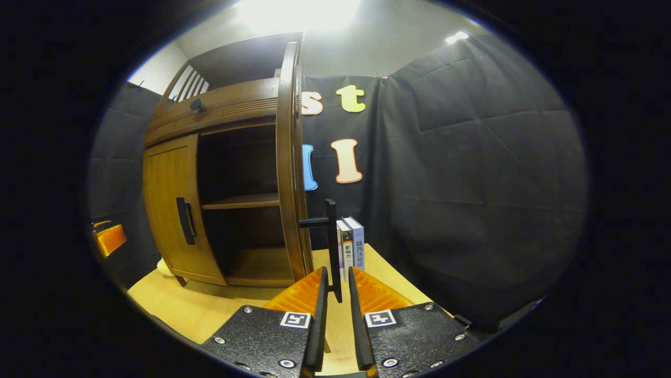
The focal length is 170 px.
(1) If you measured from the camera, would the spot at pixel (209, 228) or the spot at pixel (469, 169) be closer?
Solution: the spot at pixel (209, 228)
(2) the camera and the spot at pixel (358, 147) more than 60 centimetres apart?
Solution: yes
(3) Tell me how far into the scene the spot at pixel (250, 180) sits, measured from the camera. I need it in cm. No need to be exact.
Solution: 67 centimetres
